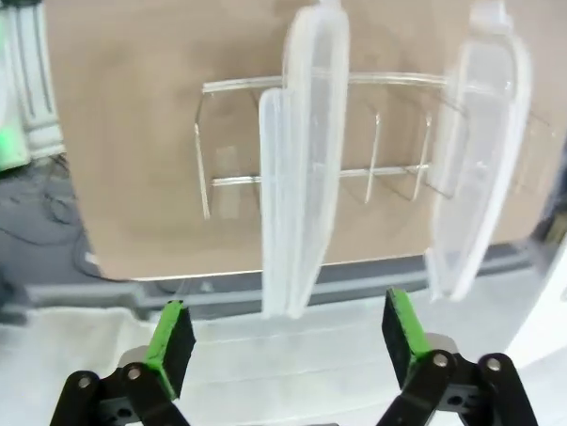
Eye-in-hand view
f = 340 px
<question>Give the 3D distance separating the spot at (x=60, y=194) and the spot at (x=378, y=216). Report lengths in metres.</question>
<answer>1.334 m</answer>
<question>Quick one: depth of the spot at (x=306, y=69)? Report lengths in metres.</question>
<answer>0.132 m</answer>
<question>distance from camera to the spot at (x=152, y=405)? Report lengths in metres.</question>
<answer>0.077 m</answer>
<question>Which is the closer of the two, the spot at (x=378, y=216) or the spot at (x=39, y=217)?</question>
<answer>The spot at (x=378, y=216)</answer>
<question>If you stretched a string from the spot at (x=421, y=235) straight to the spot at (x=514, y=256), how long would it be? Report lengths in metres.</question>
<answer>1.904 m</answer>
